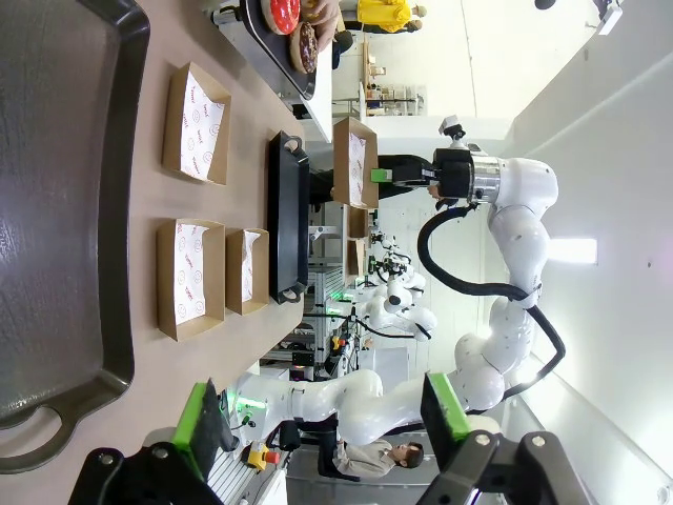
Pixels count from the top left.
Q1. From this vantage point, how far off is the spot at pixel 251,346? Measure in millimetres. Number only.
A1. 754

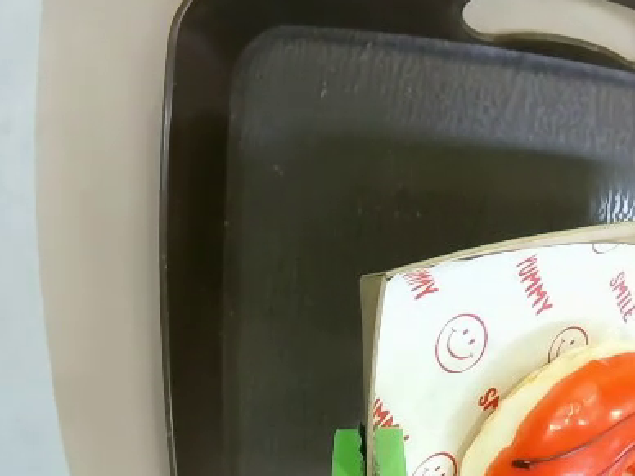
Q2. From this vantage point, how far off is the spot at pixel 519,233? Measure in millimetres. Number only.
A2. 237

